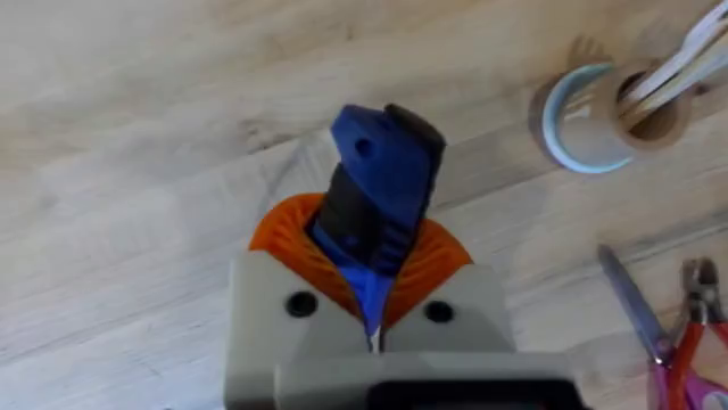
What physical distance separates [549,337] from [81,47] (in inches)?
17.24

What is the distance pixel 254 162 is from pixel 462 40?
0.623 ft

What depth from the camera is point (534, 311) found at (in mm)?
346

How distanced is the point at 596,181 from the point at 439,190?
5.09 inches

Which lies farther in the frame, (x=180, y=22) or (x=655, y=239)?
(x=655, y=239)

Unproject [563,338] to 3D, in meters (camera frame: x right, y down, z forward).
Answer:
(0.163, 0.117, 0.348)

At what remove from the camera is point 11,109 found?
12.54 inches

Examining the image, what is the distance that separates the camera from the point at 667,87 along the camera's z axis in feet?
0.824

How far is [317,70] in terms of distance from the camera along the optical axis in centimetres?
32.5

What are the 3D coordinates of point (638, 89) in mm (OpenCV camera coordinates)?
(171, -70, 263)

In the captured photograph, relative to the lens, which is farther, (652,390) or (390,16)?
(652,390)

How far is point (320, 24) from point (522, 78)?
16.5cm

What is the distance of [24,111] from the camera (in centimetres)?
31.9

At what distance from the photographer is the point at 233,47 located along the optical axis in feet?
1.051

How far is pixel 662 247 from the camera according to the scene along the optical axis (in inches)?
13.60

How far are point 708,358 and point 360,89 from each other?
1.200ft

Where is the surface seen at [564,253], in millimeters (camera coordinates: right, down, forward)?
(162, 45, 344)

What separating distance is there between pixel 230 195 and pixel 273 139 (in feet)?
0.184

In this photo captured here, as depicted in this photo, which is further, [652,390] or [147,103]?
[652,390]

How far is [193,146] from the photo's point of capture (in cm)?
32.6

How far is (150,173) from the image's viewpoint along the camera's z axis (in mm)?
327
